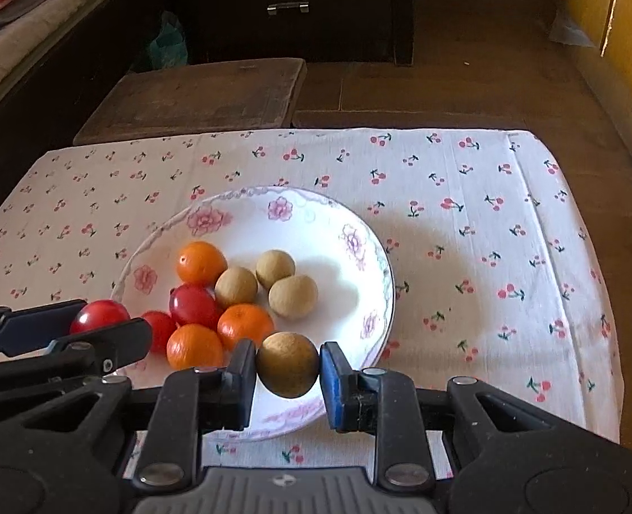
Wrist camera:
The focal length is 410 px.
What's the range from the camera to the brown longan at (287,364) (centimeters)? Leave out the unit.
13.4
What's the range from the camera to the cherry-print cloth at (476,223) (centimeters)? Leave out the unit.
31.0
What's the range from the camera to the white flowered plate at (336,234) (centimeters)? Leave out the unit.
29.2
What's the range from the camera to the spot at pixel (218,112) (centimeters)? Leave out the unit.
44.5
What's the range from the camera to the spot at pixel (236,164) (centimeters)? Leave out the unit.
38.6
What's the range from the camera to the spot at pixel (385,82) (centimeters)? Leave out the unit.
88.2
